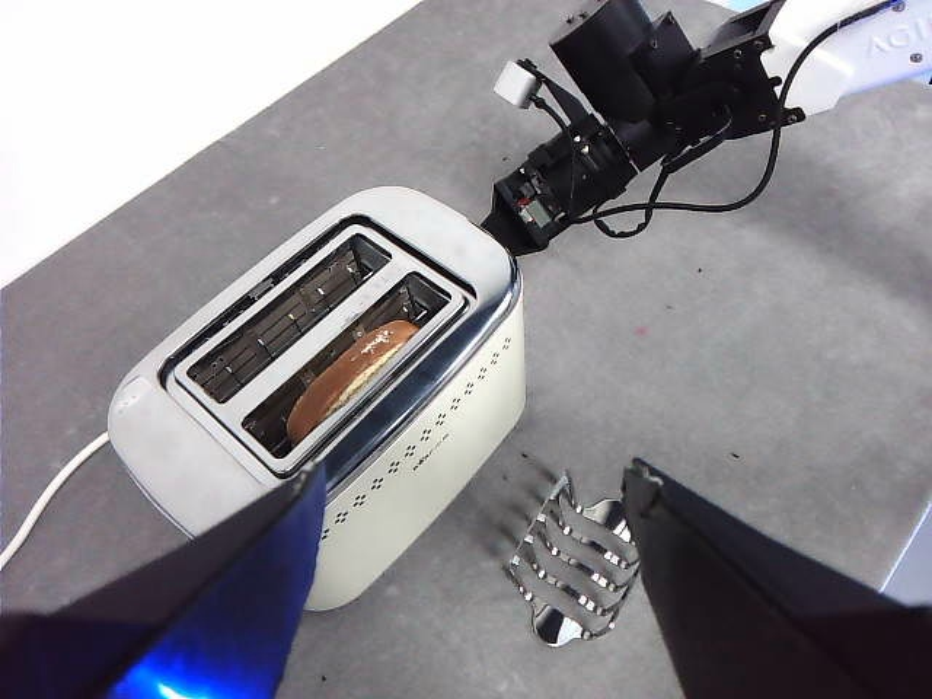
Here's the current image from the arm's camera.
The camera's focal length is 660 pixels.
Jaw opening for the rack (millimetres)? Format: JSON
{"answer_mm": 87}
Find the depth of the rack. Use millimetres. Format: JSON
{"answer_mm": 486}
